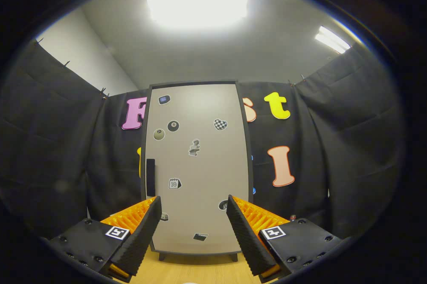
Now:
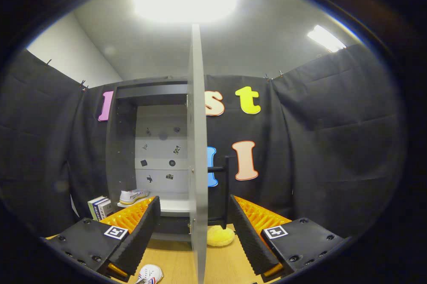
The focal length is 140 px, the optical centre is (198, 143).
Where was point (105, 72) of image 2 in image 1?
[124, 83]
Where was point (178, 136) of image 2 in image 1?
hidden
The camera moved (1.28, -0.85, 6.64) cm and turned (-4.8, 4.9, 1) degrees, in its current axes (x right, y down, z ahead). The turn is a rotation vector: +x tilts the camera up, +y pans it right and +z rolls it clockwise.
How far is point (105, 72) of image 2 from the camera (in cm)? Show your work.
In image 1: (124, 83)
Lens distortion: too large to triangulate
Depth by eye ≈ 113.5 cm
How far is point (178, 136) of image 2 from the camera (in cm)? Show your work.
In image 1: hidden, so can't triangulate
Depth by eye ≈ 80.9 cm
